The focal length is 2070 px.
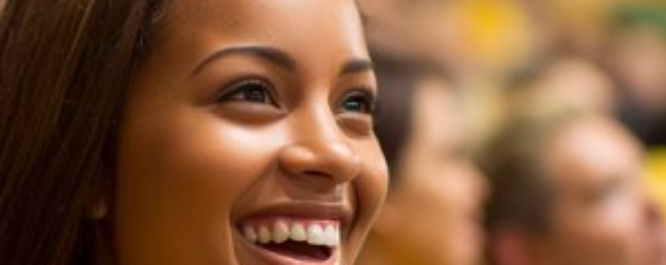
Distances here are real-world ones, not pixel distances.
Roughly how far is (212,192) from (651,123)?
12.7 feet

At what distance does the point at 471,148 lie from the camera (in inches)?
154

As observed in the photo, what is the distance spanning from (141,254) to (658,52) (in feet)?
17.3

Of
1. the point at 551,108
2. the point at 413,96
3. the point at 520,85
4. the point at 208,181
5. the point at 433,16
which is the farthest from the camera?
the point at 433,16

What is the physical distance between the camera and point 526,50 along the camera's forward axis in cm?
694

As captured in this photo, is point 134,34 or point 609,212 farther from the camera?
point 609,212

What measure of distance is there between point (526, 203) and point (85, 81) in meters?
1.69

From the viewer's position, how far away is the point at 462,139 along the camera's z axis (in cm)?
333

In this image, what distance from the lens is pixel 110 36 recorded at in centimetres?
177

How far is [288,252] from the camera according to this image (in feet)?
5.79

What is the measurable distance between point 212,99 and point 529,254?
170 centimetres

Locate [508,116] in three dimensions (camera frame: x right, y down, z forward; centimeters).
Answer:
(30, -3, 360)

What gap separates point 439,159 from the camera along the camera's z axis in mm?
3027

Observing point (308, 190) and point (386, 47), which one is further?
point (386, 47)

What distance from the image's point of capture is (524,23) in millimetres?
7312

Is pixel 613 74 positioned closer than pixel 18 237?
No

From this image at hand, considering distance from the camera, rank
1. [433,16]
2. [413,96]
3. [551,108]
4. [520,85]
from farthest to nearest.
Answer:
[433,16], [520,85], [551,108], [413,96]

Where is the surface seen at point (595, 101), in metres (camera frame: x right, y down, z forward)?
(0.63, -0.07, 5.02)

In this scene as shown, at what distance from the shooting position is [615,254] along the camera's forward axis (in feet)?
10.9

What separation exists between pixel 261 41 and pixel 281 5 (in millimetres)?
39

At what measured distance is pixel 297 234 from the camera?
69.4 inches

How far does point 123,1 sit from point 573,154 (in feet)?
5.54

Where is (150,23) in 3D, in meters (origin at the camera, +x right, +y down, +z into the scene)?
(-0.16, -0.09, 1.78)
